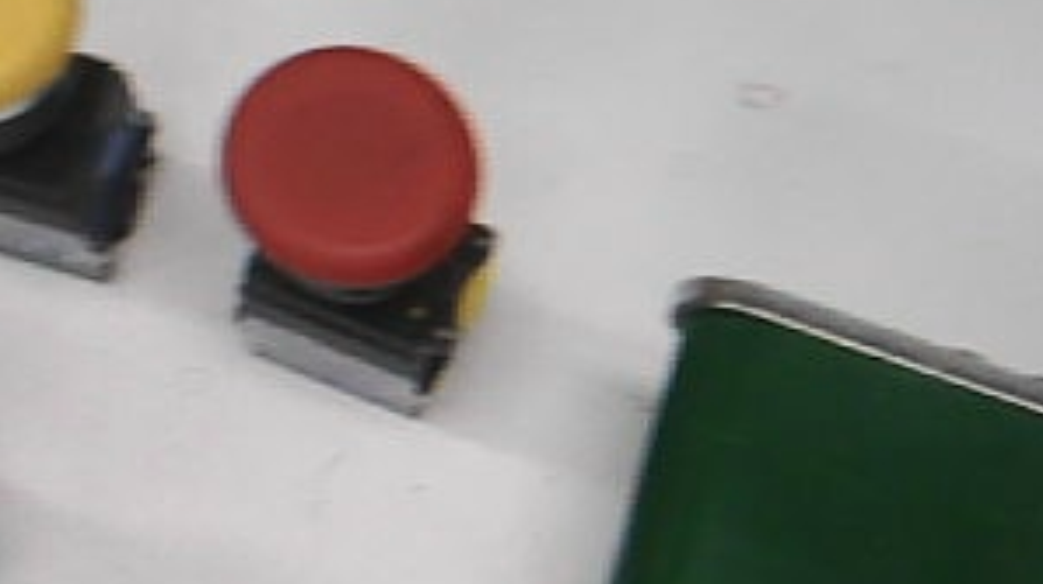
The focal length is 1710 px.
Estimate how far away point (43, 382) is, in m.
0.309
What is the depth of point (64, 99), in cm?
27.4
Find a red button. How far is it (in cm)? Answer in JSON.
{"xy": [355, 166], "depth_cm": 25.1}
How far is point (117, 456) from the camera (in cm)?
30.7
